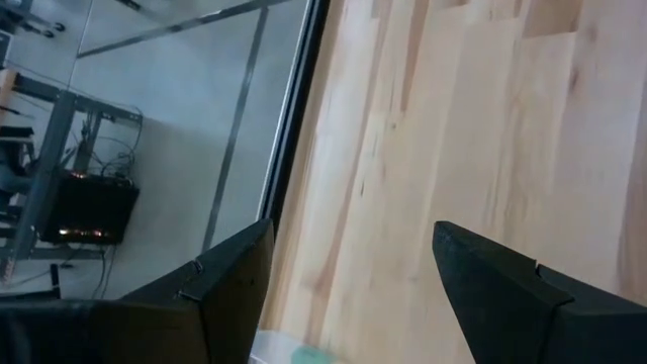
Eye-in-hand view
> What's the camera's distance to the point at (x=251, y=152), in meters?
1.80 m
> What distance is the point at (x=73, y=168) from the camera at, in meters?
2.47 m
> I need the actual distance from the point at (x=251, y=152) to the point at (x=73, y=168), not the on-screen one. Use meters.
1.66 m
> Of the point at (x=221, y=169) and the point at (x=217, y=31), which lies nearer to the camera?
the point at (x=221, y=169)
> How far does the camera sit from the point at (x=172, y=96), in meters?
2.45 m
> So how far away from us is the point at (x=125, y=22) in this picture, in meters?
3.26 m
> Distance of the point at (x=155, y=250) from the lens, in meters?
2.17 m
